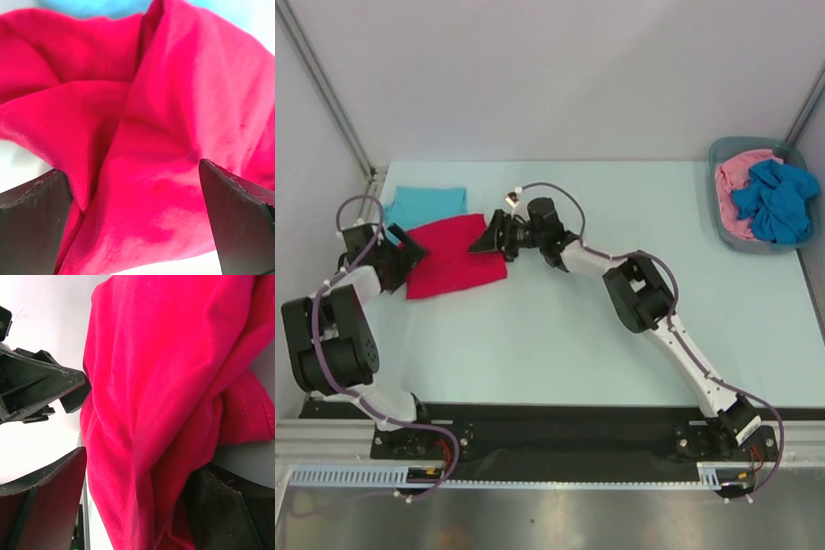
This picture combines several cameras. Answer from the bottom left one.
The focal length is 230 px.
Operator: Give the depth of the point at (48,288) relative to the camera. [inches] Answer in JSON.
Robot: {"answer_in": 15.7}
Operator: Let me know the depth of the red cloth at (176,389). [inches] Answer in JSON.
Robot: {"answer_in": 3.8}
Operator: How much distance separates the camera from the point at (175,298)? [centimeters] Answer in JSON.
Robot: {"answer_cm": 10.5}
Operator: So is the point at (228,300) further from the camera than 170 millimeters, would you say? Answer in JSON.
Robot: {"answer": false}
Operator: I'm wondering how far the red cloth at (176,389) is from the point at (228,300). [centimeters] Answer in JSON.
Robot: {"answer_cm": 3.9}
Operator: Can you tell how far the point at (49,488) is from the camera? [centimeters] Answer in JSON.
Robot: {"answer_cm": 8.5}
